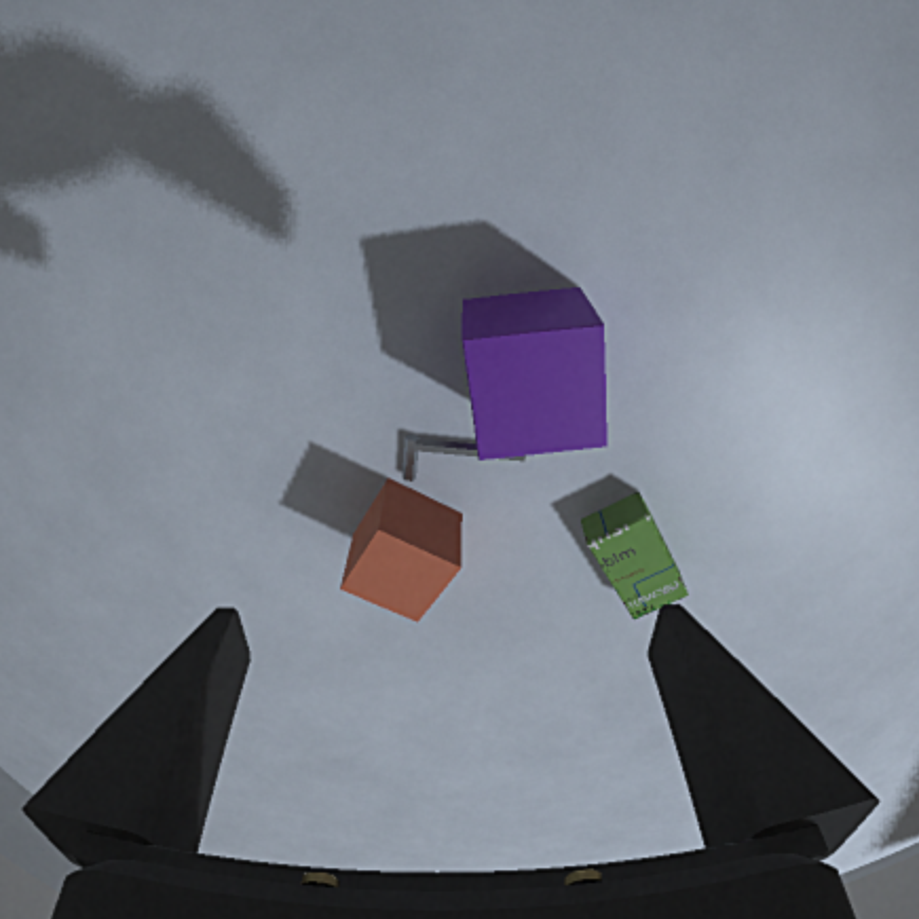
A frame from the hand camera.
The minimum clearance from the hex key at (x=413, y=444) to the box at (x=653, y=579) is 4.1 cm.
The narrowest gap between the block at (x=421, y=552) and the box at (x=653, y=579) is 5.2 cm.
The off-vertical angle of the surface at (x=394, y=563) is 90 degrees.
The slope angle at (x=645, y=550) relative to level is 0 degrees.
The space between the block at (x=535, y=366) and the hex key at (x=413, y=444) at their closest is 1.6 cm.
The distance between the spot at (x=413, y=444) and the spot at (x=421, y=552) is 4.2 cm.
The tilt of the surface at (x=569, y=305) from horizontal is 90 degrees.
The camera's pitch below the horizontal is 59 degrees.
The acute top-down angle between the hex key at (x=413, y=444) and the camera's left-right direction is 6 degrees.
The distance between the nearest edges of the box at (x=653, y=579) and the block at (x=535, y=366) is 5.3 cm.
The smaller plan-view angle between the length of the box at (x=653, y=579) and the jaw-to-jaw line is 58 degrees.
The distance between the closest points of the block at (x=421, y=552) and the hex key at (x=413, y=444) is 0.5 cm.
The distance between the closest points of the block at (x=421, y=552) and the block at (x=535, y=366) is 4.7 cm.
